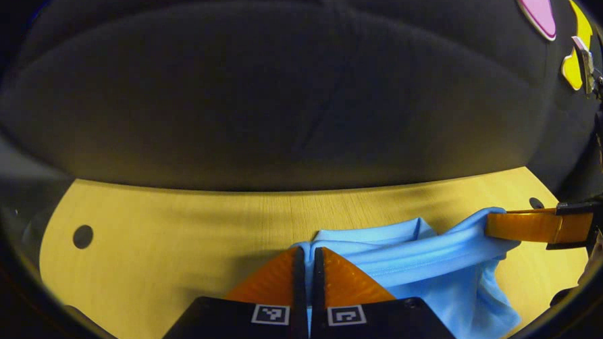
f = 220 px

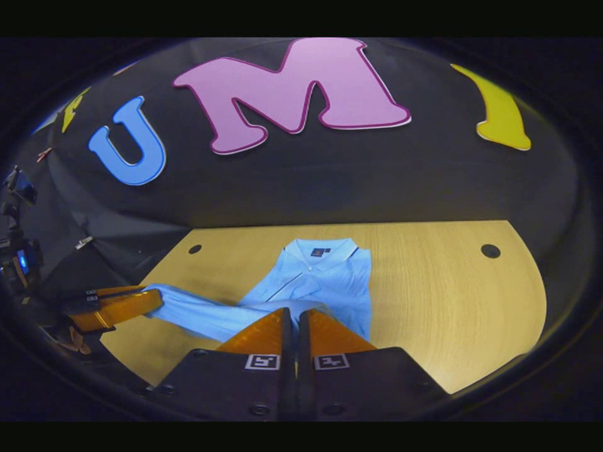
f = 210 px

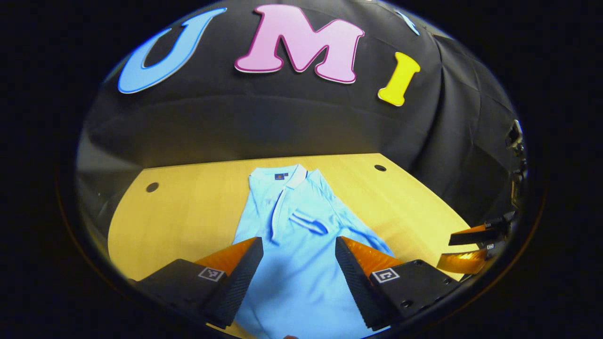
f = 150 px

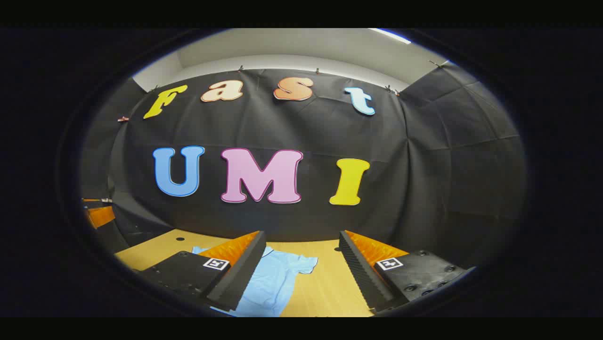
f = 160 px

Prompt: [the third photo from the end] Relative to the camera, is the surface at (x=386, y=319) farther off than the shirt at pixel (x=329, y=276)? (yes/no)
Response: No

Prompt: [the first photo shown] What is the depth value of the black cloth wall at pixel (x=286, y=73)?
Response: 4.7 inches

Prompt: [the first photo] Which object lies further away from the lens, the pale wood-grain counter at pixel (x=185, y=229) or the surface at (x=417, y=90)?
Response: The pale wood-grain counter at pixel (x=185, y=229)

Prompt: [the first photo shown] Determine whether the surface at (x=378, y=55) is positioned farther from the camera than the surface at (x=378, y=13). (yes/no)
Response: Yes

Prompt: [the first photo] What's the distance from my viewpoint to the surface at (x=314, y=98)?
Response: 5.4 inches

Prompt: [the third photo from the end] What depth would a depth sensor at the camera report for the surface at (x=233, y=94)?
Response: 10.6 inches

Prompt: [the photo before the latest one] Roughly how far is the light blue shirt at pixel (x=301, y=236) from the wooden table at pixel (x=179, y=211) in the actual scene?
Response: 10.8 inches

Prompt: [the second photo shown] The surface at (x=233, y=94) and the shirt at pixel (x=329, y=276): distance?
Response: 17.7 inches

